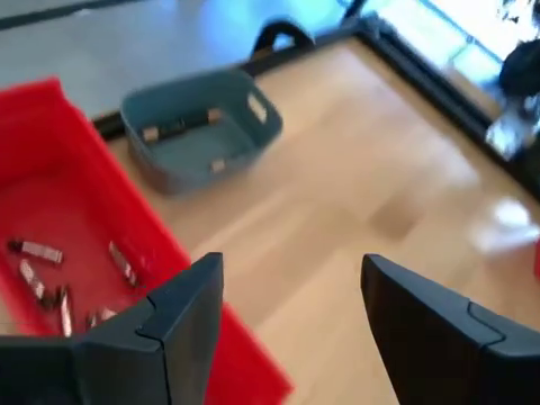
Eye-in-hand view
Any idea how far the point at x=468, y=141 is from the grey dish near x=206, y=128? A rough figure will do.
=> 0.44 m
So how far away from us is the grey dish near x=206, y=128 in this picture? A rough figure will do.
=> 0.42 m
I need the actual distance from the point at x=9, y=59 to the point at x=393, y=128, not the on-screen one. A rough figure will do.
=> 1.51 m
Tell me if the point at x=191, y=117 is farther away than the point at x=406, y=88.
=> no
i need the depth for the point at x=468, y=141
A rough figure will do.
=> 0.61 m
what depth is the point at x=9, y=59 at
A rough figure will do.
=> 1.36 m
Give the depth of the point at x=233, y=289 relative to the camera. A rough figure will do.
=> 0.34 m
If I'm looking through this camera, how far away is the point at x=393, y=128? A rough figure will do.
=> 0.56 m
